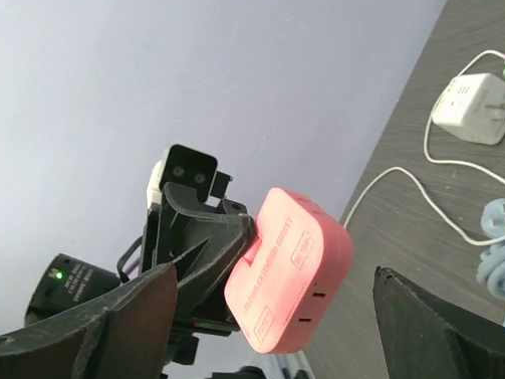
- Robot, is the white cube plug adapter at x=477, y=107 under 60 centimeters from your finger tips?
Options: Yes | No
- Yes
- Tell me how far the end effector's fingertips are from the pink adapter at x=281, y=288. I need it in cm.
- 1.4 centimeters
